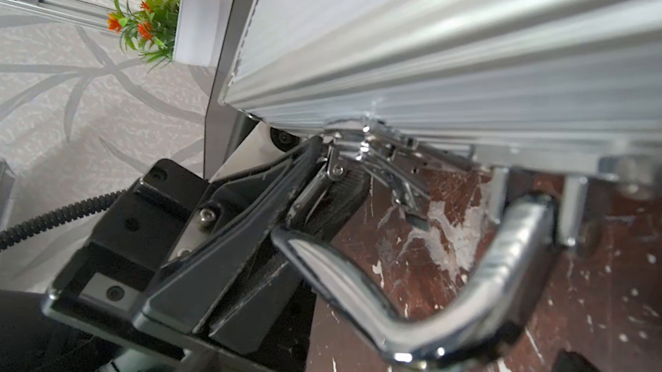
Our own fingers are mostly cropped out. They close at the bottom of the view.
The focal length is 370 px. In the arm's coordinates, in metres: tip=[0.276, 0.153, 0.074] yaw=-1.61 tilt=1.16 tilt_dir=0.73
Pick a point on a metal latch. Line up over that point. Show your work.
Metal latch: pixel (336, 167)
Spot straight below the gripper: (548, 339)
Gap right in the picture ≈ -0.028 m
Gap up in the picture ≈ 0.055 m
Picture right, in the arm's axes = (cos(yaw), sin(yaw)) = (cos(-1.61), sin(-1.61)) = (-0.039, -0.999)
Picture up, in the arm's axes = (-sin(yaw), cos(yaw)) = (0.999, -0.039)
Move = gap right * picture right + gap up * picture up = -0.028 * (-0.039, -0.999) + 0.055 * (0.999, -0.039) = (0.056, 0.026) m
New position = tip + move = (0.276, 0.153) + (0.056, 0.026) = (0.332, 0.179) m
Distance to move = sqrt(0.056^2 + 0.026^2) = 0.062 m
Lined up before the move (within 0.02 m)? 0.062 >= 0.02, so no
